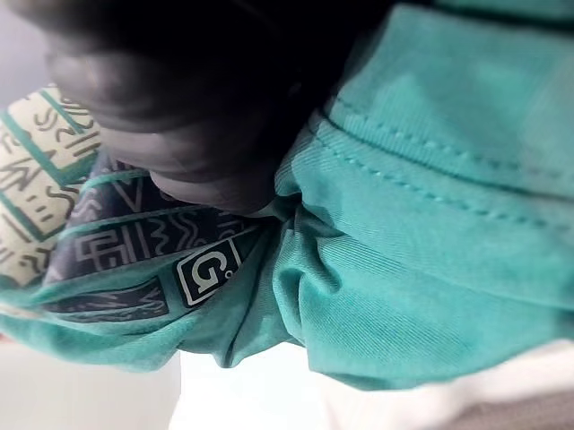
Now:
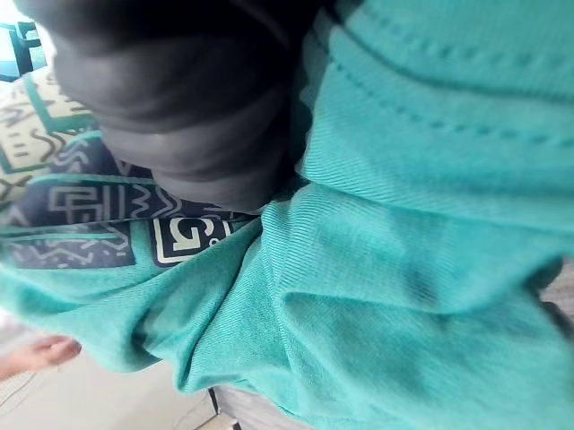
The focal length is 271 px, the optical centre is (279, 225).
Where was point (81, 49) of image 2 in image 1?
on the gripper
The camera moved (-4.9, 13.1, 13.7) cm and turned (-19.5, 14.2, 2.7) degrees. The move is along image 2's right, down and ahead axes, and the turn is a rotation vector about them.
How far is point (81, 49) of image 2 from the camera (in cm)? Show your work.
Match in image 1: it moves with the camera, so can't triangulate
Depth ≈ 4.6 cm
